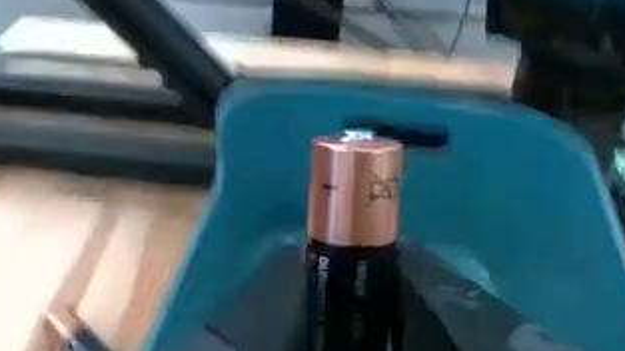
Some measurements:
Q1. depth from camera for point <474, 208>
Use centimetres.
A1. 28.5 centimetres.

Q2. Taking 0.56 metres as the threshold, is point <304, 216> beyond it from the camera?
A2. No.

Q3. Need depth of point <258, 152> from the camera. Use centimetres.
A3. 27.1 centimetres.

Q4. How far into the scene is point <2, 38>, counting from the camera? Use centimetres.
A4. 42.7 centimetres.

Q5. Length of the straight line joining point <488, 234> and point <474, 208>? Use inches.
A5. 0.5 inches.

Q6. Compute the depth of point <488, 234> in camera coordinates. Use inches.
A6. 11.3 inches.

